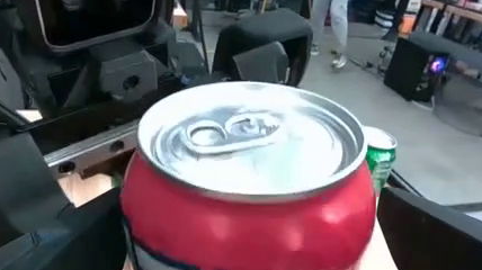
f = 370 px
> If you want to line up with the green can seen at column 381, row 141, is it a left or a right move?
right
> Along the approach vector, what's the offset from the TCP to the green can seen at column 381, row 141?
33.8 cm
> With depth held fixed, what translation aligns the gripper with the red can seen at column 248, row 194?
left: 0.7 cm, then up: 2.3 cm
